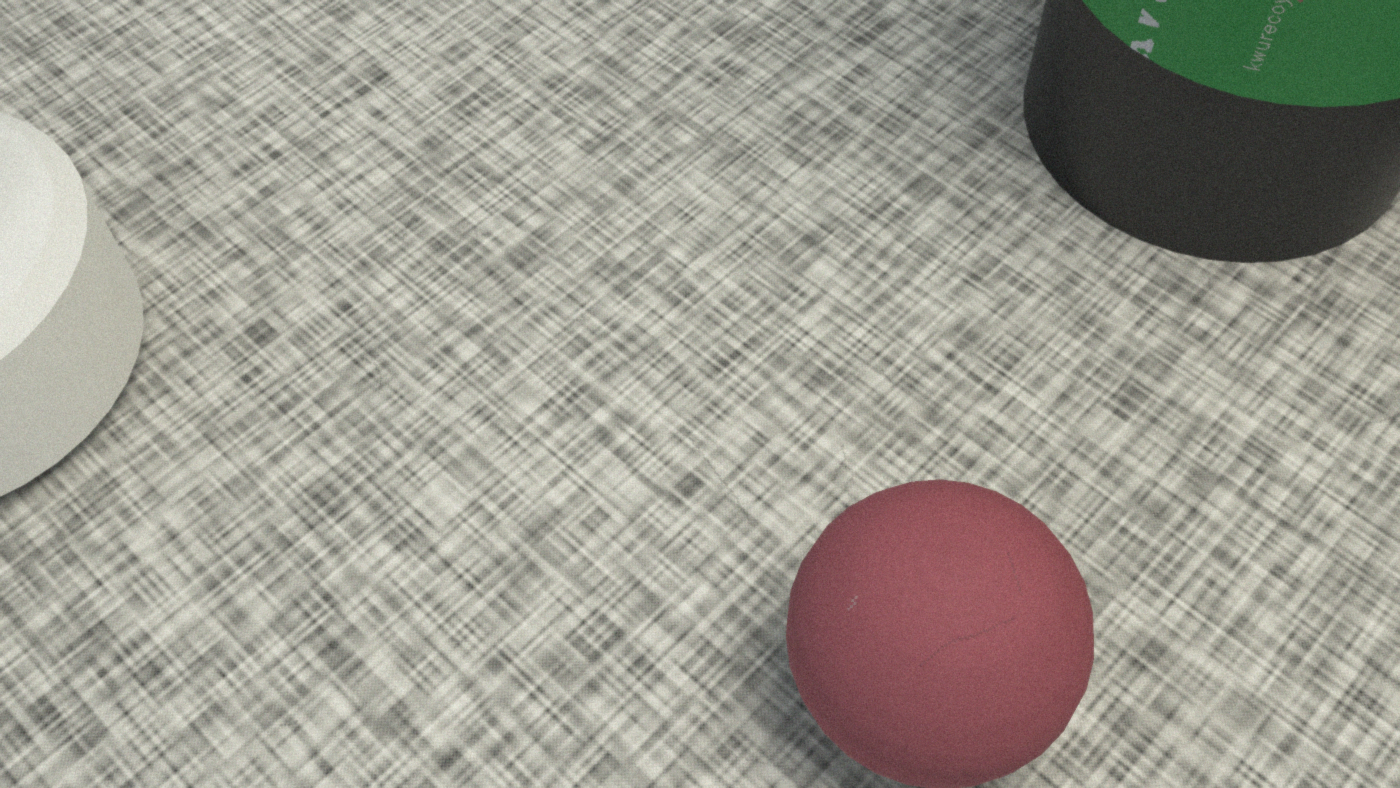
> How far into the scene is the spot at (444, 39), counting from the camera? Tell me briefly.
11.8in.
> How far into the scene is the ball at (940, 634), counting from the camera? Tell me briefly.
6.9in.
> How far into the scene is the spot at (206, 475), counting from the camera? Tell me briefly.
9.4in.
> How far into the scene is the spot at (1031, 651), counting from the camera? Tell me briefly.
7.0in.
